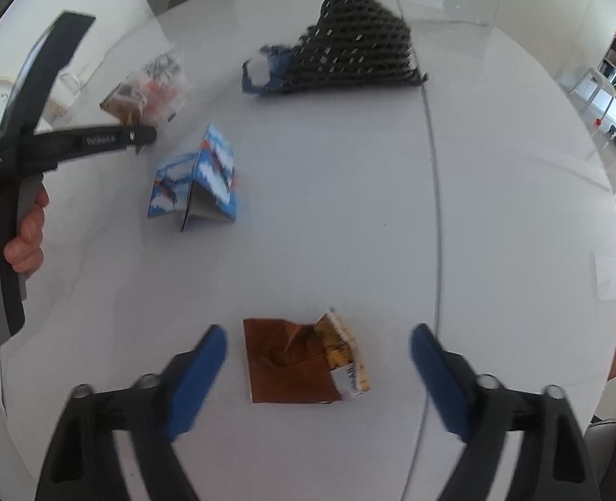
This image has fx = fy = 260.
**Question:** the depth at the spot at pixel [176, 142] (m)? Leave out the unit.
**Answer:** 0.206

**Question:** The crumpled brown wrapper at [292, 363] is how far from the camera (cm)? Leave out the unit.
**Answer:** 12.0

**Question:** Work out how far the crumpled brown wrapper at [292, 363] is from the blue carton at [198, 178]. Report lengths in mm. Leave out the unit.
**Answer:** 107

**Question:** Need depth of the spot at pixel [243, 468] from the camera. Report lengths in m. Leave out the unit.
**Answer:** 0.117

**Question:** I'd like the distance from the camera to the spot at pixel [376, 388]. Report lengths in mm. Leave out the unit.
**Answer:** 125

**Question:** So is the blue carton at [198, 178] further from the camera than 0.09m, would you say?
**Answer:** Yes

